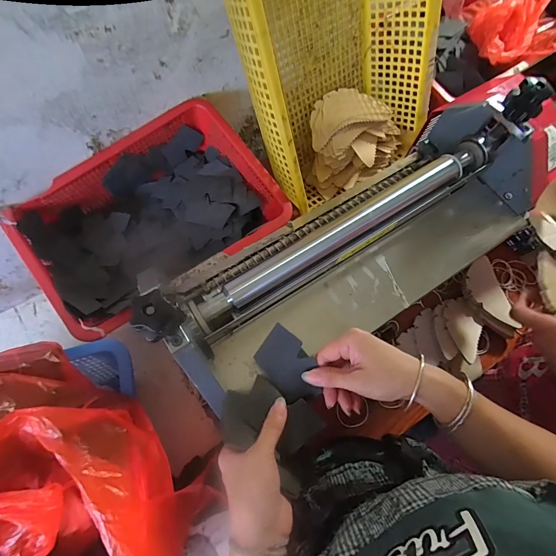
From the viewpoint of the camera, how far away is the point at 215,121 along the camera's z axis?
0.581 metres

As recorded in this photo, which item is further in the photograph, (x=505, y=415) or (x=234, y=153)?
(x=234, y=153)

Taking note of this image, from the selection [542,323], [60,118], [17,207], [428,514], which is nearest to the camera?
[428,514]

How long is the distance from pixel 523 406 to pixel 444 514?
0.391 m

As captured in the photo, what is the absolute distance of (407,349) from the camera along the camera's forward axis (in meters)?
0.605

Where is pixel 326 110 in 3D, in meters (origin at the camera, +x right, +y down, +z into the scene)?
(0.096, -0.332, 0.634)

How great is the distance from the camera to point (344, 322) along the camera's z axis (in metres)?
0.423

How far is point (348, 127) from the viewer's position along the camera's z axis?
2.100ft

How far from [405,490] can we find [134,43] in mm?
635

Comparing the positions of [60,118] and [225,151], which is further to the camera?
[225,151]

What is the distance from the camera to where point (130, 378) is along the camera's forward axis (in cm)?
46.1

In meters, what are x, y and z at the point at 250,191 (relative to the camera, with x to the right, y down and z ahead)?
(-0.050, -0.159, 0.594)

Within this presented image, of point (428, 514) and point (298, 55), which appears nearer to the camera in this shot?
point (428, 514)

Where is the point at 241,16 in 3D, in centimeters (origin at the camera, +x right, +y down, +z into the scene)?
(-4.9, -34.7, 42.3)

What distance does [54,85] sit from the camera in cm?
43.8

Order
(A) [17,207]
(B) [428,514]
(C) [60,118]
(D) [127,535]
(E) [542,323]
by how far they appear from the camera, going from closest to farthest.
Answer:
(B) [428,514], (D) [127,535], (E) [542,323], (C) [60,118], (A) [17,207]

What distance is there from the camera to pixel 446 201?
0.494 metres

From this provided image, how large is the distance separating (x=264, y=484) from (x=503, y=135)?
21.16 inches

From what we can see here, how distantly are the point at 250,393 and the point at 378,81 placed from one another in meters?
0.692

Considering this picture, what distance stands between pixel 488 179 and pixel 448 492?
17.64 inches

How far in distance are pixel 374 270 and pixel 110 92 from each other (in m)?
0.480

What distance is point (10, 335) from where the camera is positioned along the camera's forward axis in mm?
591

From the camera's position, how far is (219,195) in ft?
1.929
